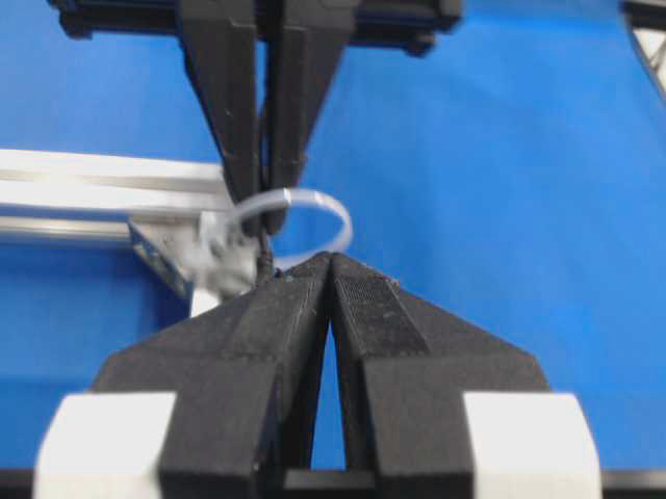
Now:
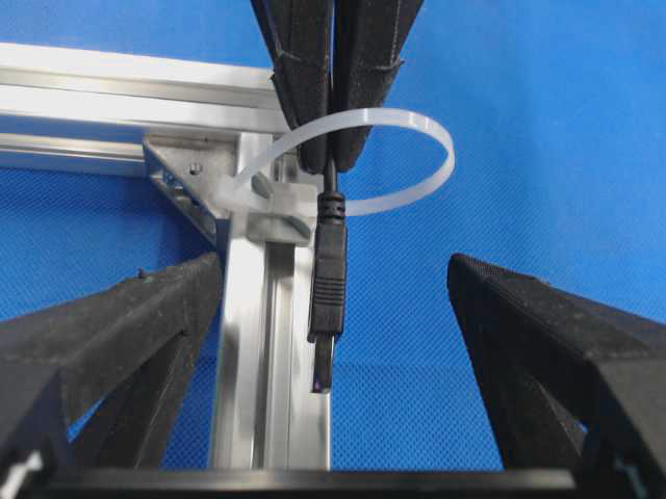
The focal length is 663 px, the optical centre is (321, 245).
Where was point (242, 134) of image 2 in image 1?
[203, 212]
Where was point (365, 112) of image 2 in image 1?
[285, 191]
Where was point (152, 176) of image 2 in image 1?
[134, 247]
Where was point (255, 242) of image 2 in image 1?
[213, 290]
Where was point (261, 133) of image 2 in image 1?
[217, 211]
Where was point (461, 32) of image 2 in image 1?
[374, 130]
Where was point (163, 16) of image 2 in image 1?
[140, 126]
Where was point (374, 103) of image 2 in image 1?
[290, 184]
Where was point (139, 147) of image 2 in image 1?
[125, 225]
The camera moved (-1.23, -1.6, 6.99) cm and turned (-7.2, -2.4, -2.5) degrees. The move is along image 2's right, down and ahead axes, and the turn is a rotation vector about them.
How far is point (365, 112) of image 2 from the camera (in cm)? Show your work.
In image 1: (285, 191)
Lens distortion: small
Corrected for the turn = (285, 191) rotated by (7.2, 2.4, 2.5) degrees = (317, 105)
Parallax in x = 317 − 365 = -48 px
Pixels from centre = 317 − 321 = -4 px
Depth = (focal length × move right − pixels from centre × move ahead) / parallax = (663 × (-1.23) − (-4) × 6.99) / (-48) = (-815.49 − (-27.96)) / (-48) = -787.53 / (-48) = 16.4 cm
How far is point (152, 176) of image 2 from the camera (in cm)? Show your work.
In image 1: (134, 247)
Lens distortion: small
Corrected for the turn = (134, 247) rotated by (7.2, 2.4, 2.5) degrees = (164, 156)
Parallax in y = 156 − 176 = -20 px
Pixels from centre = 156 − 245 = -89 px
Depth = (focal length × move down − pixels from centre × move ahead) / parallax = (663 × (-1.6) − (-89) × 6.99) / (-20) = (-1060.8 − (-622.11)) / (-20) = -438.69 / (-20) = 21.9 cm
